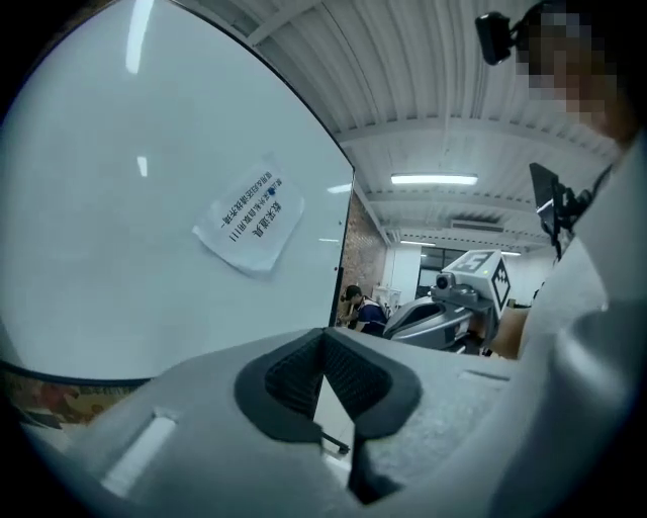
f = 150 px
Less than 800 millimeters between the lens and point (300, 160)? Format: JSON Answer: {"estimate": true}
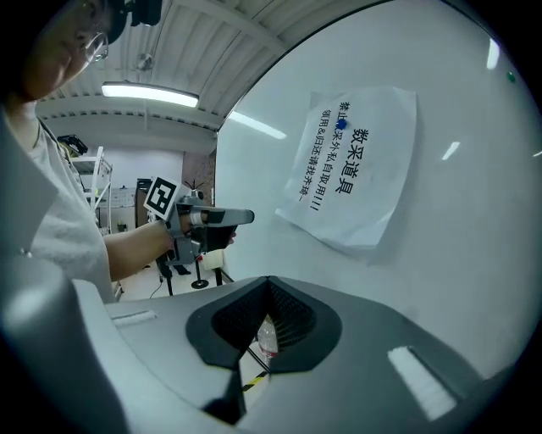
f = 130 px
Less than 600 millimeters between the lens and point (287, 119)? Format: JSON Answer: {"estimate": true}
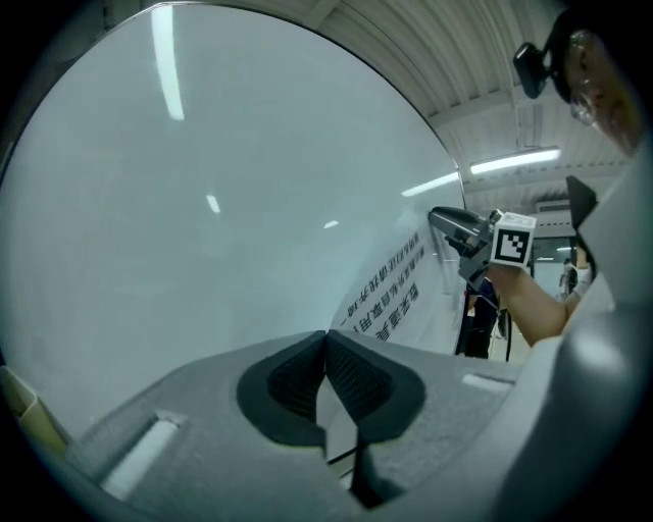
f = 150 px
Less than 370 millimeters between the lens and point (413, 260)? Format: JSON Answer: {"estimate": true}
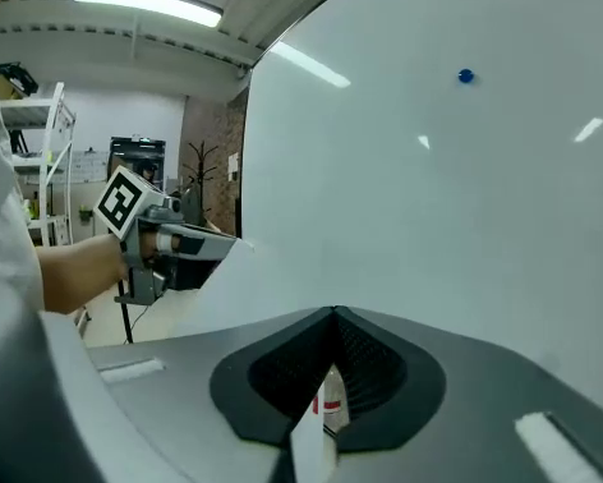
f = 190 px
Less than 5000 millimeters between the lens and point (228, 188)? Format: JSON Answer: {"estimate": true}
